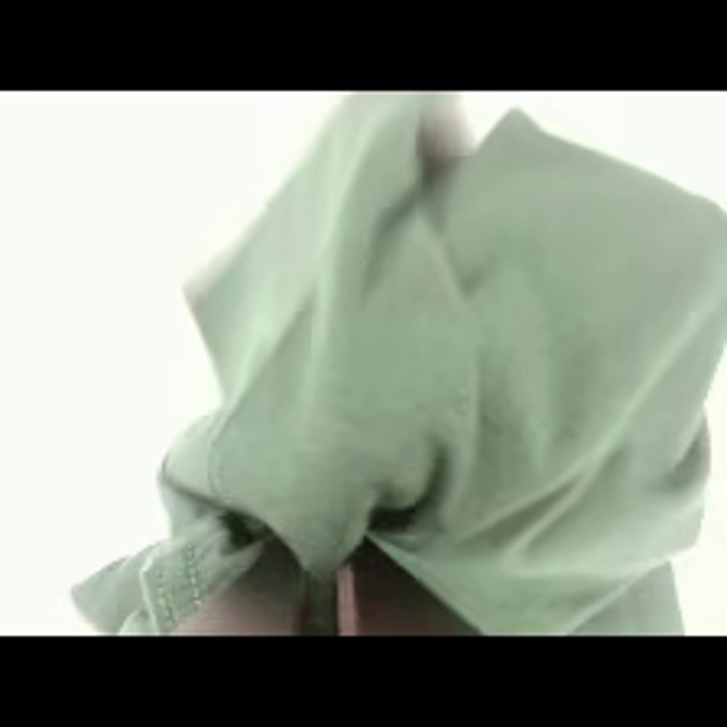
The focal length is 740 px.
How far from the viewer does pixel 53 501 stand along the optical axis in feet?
1.271

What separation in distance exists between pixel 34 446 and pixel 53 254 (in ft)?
0.324

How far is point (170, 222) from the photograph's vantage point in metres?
0.355

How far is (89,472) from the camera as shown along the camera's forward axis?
0.383m

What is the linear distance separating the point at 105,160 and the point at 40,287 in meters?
0.070

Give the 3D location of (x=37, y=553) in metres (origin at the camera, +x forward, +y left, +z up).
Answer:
(0.391, 0.146, -0.079)

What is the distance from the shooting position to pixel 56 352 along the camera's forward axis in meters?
0.378

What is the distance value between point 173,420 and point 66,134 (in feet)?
0.498

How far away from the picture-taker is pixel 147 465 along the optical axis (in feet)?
1.239

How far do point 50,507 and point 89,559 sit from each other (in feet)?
0.111

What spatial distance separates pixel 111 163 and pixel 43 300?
0.247ft

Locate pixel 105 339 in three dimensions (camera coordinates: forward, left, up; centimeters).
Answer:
(37.1, 10.5, 3.2)

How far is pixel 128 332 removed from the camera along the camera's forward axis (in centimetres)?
36.8

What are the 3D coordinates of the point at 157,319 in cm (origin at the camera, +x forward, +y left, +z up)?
(36.4, 7.7, 4.1)

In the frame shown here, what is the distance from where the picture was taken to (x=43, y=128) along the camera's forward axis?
37.3 cm

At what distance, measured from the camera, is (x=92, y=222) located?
0.361 metres

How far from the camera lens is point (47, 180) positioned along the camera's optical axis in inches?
14.60

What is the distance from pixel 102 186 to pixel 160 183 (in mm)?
29
